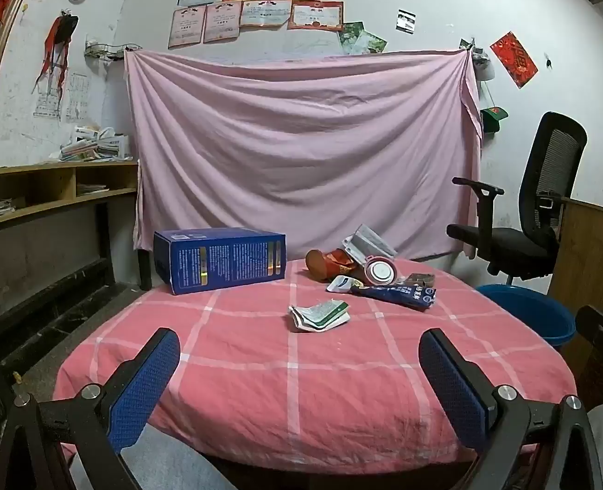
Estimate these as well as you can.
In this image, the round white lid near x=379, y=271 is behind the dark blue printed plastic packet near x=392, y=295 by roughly 6.8 centimetres.
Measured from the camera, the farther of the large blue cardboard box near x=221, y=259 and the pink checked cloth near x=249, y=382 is the large blue cardboard box.
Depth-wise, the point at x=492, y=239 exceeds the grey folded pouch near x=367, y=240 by 36.6 centimetres.
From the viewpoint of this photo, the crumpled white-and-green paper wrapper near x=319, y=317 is 31.6 centimetres away.
